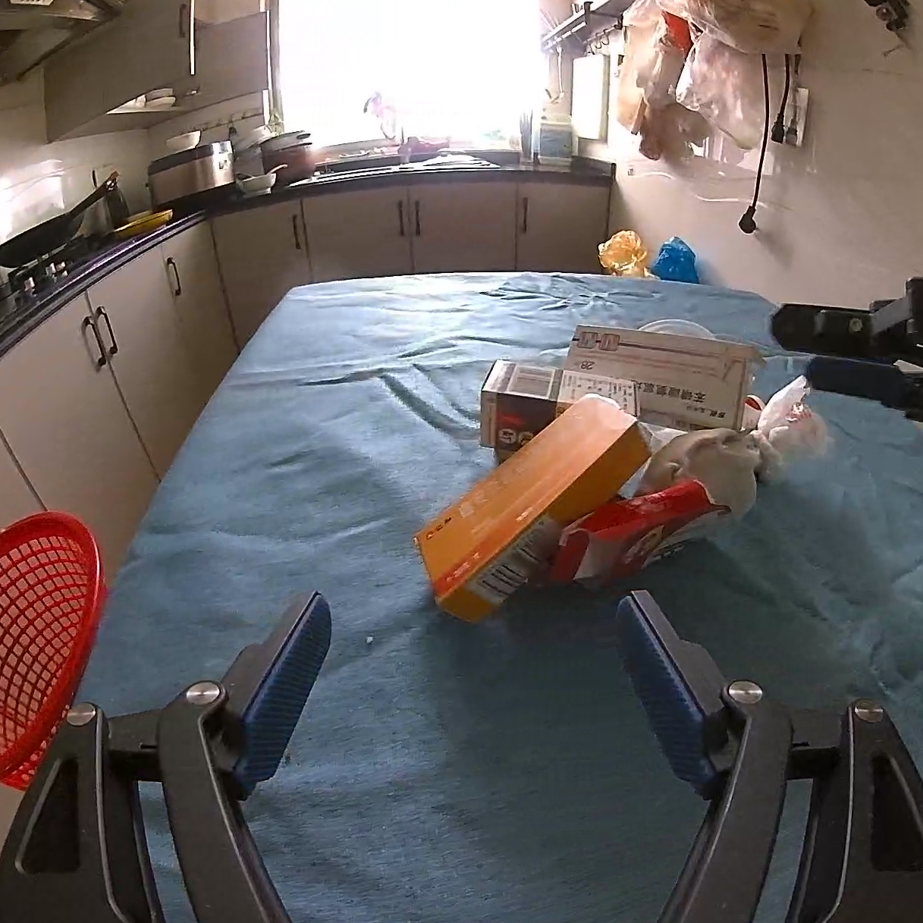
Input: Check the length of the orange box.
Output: 10.1 cm.
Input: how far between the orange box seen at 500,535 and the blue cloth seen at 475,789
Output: 9.7 cm.
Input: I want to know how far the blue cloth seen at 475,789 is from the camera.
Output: 14.0 cm.
